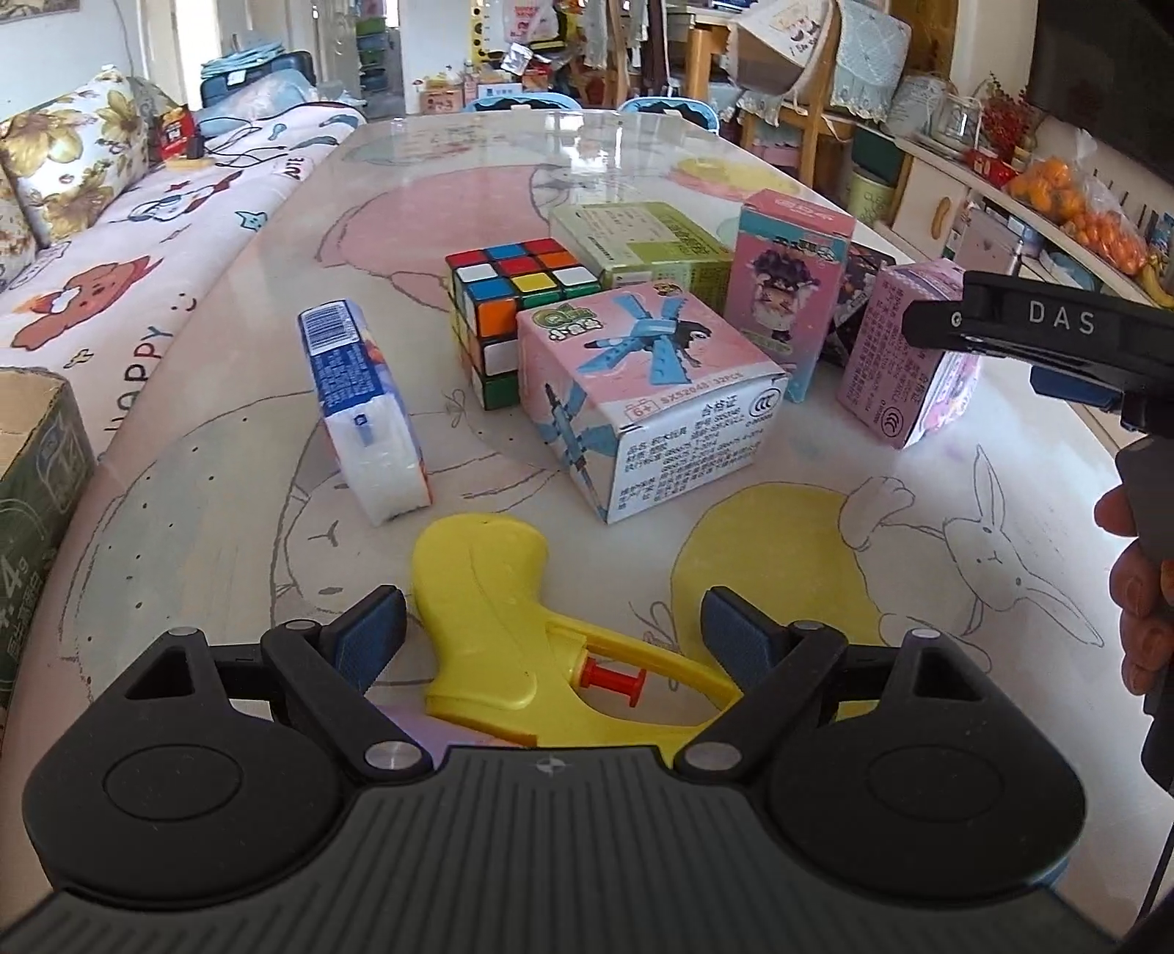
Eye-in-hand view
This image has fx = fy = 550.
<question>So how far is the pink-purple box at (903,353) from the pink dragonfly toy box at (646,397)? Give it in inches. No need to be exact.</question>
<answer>5 inches</answer>
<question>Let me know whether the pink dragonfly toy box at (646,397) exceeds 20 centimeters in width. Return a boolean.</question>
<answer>false</answer>
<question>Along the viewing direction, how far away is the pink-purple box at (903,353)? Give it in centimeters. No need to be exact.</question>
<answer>19 centimeters</answer>
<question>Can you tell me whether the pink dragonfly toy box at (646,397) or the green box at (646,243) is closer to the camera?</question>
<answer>the pink dragonfly toy box</answer>
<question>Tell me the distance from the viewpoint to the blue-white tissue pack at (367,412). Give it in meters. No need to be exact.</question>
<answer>0.15 meters</answer>
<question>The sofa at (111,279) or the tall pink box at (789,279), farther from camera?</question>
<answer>the sofa</answer>
